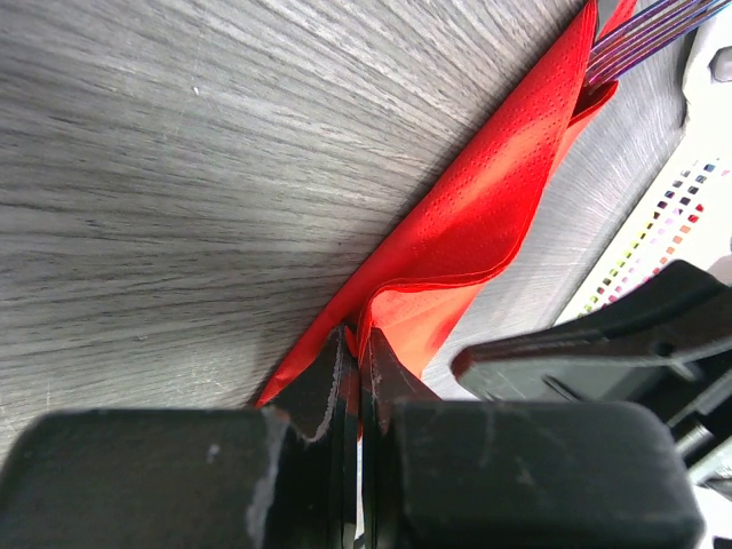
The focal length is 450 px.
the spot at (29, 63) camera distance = 2.2 inches
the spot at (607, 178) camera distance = 11.9 inches
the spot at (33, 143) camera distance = 2.4 inches
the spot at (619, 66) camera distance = 6.6 inches
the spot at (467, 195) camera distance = 5.8 inches
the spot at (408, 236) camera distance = 5.6 inches
